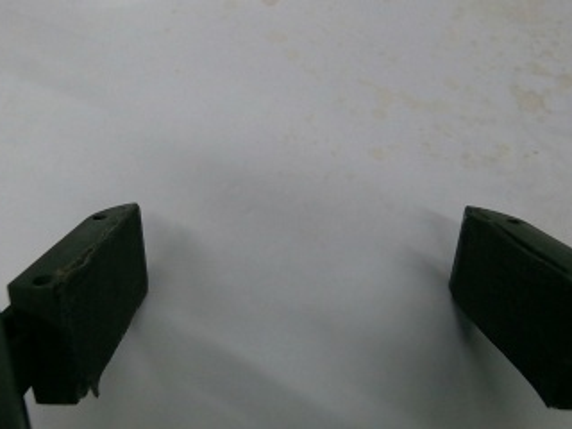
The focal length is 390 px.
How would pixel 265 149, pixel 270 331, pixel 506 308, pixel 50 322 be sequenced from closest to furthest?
pixel 50 322 → pixel 506 308 → pixel 270 331 → pixel 265 149

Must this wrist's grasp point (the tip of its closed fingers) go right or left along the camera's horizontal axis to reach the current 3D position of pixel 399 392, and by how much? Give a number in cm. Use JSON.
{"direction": "right", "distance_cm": 2.4}

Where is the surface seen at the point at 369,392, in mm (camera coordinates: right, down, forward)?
(20, 42, 94)

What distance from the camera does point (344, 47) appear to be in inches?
5.76

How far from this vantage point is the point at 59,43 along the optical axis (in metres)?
0.141

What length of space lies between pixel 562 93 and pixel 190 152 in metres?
0.130

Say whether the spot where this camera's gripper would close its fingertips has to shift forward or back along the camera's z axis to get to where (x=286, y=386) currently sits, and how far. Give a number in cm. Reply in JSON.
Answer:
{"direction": "back", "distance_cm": 2.0}

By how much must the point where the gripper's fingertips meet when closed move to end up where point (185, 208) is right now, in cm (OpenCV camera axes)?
(-3.3, -0.8, 0.0)

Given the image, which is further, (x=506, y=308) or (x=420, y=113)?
(x=420, y=113)

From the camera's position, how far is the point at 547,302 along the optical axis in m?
0.068

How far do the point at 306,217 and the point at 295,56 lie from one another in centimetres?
6.6

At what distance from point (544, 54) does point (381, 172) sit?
8.6cm

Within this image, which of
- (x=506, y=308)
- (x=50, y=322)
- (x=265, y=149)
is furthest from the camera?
(x=265, y=149)

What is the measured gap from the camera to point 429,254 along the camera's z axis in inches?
4.35

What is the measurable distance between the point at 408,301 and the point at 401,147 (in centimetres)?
5.0

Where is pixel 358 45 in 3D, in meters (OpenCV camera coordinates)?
(0.027, -0.063, 0.147)

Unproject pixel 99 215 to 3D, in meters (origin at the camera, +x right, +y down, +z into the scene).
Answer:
(-0.040, 0.000, 0.081)

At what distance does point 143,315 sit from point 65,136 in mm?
66

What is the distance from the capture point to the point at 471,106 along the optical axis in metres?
0.136

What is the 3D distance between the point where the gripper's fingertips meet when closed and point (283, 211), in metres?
0.008

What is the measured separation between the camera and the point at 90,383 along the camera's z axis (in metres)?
0.063

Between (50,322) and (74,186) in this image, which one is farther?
(74,186)

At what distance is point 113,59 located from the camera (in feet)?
0.453

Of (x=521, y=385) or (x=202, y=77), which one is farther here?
(x=202, y=77)

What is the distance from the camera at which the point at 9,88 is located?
130 mm

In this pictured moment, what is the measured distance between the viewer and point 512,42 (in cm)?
15.2

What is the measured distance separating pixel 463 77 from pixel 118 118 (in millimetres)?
121
